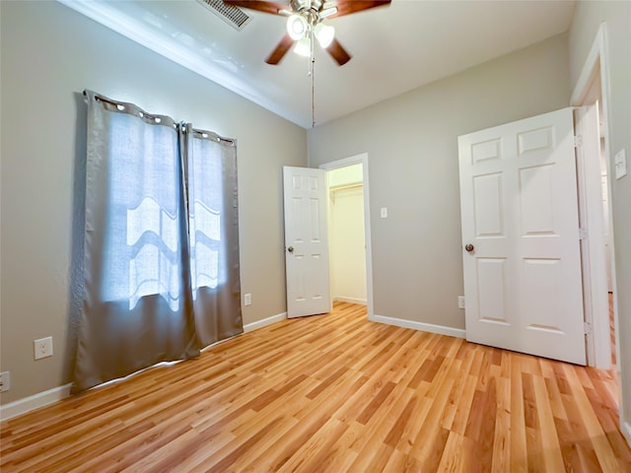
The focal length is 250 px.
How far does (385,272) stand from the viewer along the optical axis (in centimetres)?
298

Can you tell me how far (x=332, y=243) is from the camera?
13.6ft

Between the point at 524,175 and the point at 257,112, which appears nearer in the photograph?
the point at 524,175

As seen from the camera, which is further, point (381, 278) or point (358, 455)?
point (381, 278)

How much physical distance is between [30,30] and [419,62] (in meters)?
2.88

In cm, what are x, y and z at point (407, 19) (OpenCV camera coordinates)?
(69, -162, 188)

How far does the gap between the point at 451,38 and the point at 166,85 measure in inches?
96.2

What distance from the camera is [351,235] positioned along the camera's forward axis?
399 cm

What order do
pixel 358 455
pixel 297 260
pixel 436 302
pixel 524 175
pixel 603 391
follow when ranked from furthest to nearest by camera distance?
1. pixel 297 260
2. pixel 436 302
3. pixel 524 175
4. pixel 603 391
5. pixel 358 455

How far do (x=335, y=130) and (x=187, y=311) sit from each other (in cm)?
278

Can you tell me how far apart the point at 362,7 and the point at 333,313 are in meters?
3.08

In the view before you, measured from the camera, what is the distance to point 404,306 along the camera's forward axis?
2822 mm

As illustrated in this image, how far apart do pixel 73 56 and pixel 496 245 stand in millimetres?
3520

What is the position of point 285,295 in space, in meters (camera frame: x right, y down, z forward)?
(-0.39, 0.75, 3.24)

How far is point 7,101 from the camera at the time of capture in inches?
58.9

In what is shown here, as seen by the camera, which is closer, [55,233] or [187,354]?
[55,233]

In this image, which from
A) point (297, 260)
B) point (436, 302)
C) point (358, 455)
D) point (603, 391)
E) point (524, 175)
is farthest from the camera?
point (297, 260)

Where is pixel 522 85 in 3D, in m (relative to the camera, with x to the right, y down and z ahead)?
(1.78, -1.30, 2.17)

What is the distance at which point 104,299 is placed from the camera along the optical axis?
1778 millimetres

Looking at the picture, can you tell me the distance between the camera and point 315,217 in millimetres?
3402

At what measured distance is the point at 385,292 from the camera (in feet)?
9.73

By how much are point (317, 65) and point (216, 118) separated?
114cm

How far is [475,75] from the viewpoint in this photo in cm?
239
